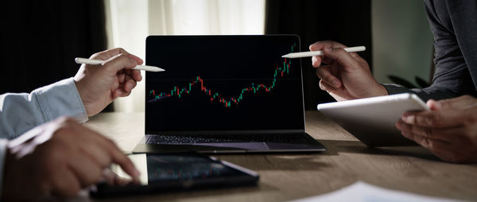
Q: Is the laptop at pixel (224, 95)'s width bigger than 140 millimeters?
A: yes
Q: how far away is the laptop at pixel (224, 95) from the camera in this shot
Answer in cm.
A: Close to 102.1 centimeters.
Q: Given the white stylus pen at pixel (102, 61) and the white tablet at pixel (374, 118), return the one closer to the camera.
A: Closer: the white tablet
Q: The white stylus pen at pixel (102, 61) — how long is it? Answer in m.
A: I make the white stylus pen at pixel (102, 61) about 0.168 meters.
